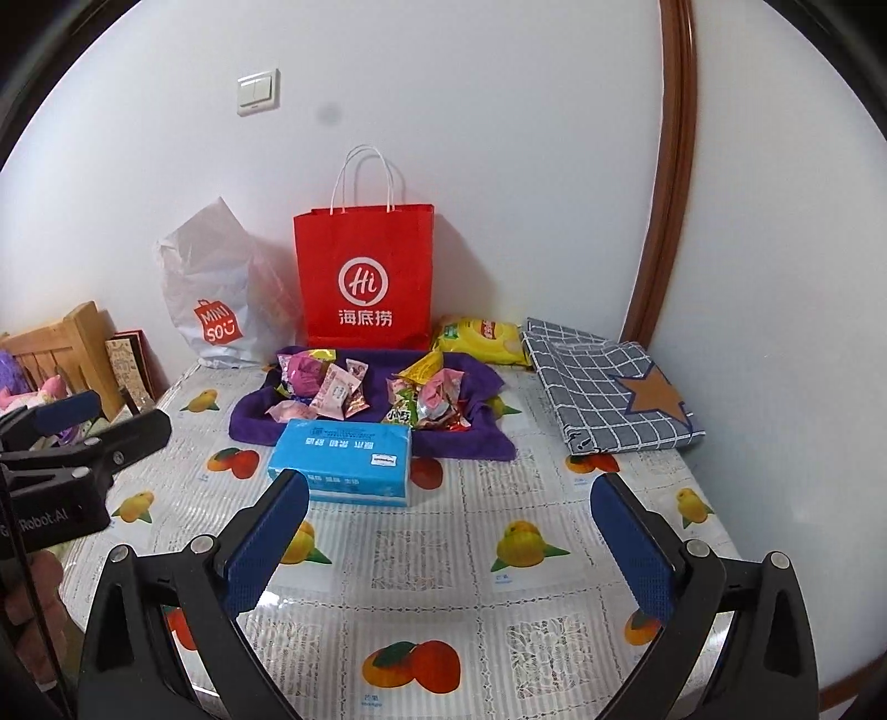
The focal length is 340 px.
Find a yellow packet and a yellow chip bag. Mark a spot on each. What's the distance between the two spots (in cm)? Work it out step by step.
Yellow packet: at (429, 363), depth ≈ 50.1 cm
Yellow chip bag: at (488, 341), depth ≈ 62.5 cm
Difference in the image plane ≈ 10.9 cm
Depth difference = 62.5 - 50.1 = 12.4 cm
Distance = √(difference in the image plane² + depth difference²) = √(10.9² + 12.4²) = 16.5 cm
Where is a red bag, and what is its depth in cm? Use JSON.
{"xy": [365, 261], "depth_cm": 51.2}
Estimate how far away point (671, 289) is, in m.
0.586
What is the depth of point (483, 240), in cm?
60.7
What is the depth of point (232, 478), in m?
0.364
